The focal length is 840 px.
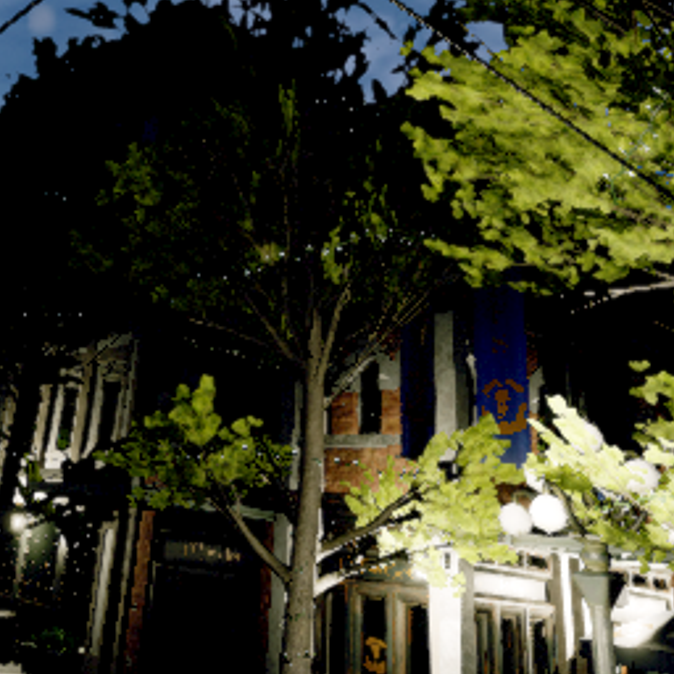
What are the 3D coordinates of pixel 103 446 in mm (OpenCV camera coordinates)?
(-3895, 1723, 14045)

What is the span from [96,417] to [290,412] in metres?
5.58

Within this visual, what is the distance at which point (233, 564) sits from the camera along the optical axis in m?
15.2

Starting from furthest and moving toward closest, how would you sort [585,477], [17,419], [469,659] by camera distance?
[17,419]
[469,659]
[585,477]

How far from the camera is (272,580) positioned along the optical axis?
46.2 feet

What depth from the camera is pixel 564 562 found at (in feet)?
47.2

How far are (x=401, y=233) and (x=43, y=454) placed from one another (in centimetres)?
1182

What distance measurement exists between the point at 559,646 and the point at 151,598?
681cm

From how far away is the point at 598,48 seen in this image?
16.0 feet

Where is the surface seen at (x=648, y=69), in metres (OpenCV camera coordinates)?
(1.76, -1.58, 5.08)

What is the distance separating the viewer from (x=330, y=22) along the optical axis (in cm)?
1047

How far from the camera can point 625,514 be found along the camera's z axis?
23.3 feet

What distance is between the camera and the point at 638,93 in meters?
5.05

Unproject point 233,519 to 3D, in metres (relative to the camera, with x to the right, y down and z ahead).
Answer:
(-1.25, 1.94, 9.98)

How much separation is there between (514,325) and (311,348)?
3.36 m

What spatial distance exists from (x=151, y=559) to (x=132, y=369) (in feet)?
11.6

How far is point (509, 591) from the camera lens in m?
13.5

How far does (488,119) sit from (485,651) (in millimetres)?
8524

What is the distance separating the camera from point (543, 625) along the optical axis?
14141 millimetres

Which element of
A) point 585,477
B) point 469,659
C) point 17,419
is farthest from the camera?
point 17,419

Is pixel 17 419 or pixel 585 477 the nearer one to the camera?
pixel 585 477
